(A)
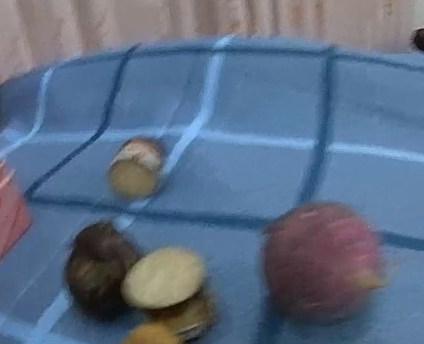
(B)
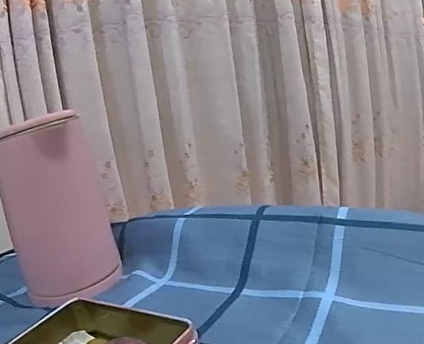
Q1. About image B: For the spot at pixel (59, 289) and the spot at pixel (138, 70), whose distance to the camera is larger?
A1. spot at pixel (138, 70)

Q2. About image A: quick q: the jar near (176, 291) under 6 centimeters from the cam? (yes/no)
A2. No.

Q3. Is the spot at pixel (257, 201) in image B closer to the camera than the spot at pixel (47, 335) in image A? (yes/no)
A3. No.

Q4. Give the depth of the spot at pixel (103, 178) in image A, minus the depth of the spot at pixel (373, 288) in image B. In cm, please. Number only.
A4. -7.3

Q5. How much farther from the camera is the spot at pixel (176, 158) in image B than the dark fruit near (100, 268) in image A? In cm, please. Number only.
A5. 111.3

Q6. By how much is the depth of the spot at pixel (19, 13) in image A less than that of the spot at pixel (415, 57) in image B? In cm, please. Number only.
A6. 100.4

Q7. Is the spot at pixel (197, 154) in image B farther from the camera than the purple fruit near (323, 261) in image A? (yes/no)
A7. Yes.

